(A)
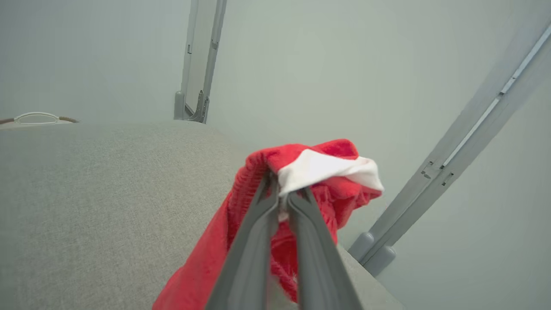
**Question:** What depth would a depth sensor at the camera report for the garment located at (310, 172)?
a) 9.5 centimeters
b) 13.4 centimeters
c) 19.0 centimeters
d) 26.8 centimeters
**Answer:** a)

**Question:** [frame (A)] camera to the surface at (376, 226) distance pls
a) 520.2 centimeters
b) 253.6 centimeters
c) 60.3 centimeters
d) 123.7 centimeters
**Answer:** c)

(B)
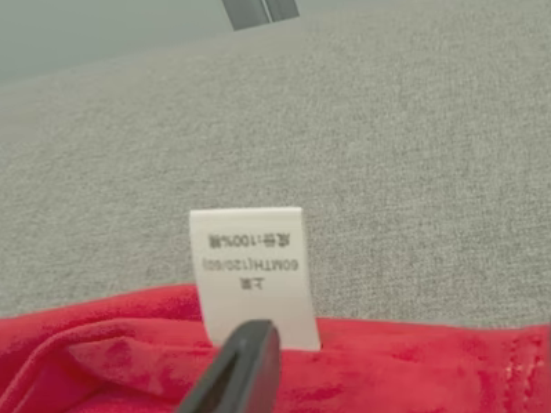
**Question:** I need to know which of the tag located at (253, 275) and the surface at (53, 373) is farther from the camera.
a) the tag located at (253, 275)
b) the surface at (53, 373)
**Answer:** b)

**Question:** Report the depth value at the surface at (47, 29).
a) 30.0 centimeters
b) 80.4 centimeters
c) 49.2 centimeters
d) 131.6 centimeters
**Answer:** b)

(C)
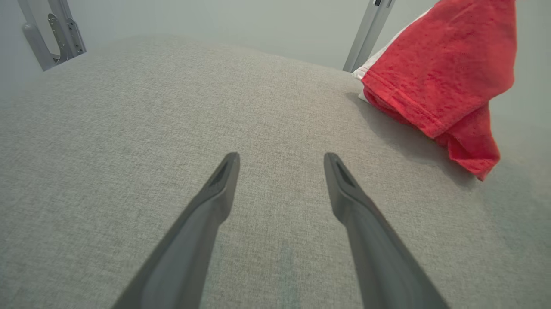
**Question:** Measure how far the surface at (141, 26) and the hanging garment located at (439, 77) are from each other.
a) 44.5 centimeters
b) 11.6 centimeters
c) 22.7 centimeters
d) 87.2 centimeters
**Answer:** d)

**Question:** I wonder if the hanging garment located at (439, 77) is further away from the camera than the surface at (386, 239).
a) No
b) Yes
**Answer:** b)

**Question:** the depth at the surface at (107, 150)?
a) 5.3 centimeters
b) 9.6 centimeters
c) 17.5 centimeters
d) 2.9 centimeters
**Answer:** c)

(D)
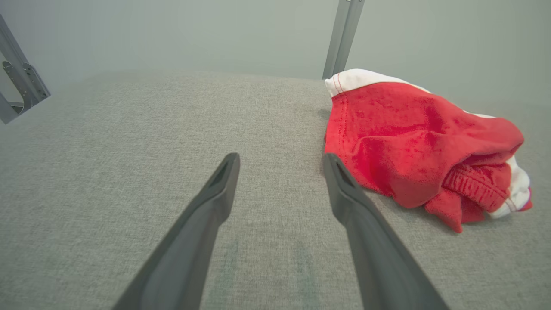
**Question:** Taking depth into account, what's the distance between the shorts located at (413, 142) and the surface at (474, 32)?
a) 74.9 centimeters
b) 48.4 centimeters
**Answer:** a)

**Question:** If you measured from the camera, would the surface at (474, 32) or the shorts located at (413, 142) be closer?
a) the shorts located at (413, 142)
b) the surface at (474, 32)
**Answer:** a)

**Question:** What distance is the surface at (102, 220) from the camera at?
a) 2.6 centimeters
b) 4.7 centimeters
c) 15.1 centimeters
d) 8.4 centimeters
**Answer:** c)

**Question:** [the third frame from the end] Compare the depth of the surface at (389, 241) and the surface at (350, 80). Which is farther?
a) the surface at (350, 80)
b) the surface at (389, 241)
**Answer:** a)

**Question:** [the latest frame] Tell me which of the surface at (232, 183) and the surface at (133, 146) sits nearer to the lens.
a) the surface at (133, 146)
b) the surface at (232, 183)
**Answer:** b)

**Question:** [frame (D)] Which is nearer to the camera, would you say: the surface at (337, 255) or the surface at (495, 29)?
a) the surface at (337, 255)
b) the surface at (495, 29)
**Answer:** a)

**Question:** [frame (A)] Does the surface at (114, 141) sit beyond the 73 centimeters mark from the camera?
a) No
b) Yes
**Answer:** a)

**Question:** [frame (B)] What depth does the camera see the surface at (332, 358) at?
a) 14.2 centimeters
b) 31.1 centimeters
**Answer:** a)

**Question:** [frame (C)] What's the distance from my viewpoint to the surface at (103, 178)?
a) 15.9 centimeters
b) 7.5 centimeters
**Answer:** a)

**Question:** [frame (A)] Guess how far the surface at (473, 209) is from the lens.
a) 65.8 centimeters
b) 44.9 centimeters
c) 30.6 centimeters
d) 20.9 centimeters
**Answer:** b)

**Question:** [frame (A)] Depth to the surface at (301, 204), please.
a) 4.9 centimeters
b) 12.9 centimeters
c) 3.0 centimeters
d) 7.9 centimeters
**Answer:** d)

